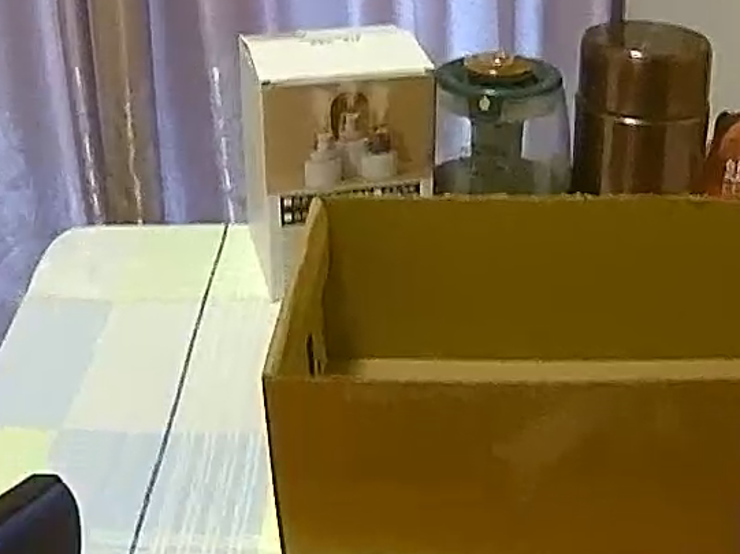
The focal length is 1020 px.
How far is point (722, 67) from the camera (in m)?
1.241
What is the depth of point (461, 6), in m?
1.636
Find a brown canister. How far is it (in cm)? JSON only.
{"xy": [642, 73], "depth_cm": 76.9}
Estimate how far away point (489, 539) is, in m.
0.521
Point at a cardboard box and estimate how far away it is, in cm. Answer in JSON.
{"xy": [490, 406], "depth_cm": 47.9}
